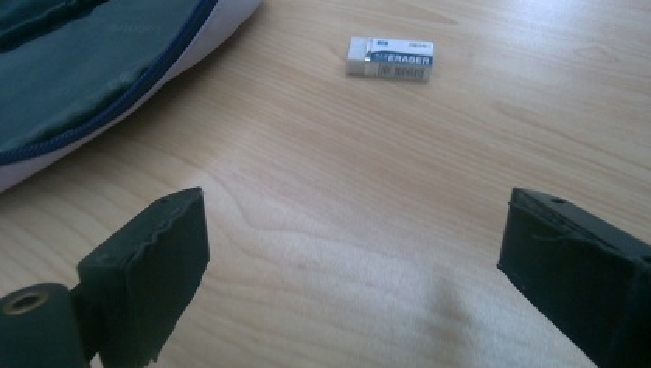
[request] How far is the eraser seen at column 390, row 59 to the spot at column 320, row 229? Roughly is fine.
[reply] 9 centimeters
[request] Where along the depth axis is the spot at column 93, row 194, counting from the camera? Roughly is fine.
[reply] 15 centimeters
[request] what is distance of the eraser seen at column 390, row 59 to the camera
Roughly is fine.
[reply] 17 centimeters
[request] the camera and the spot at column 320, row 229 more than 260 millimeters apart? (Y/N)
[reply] N
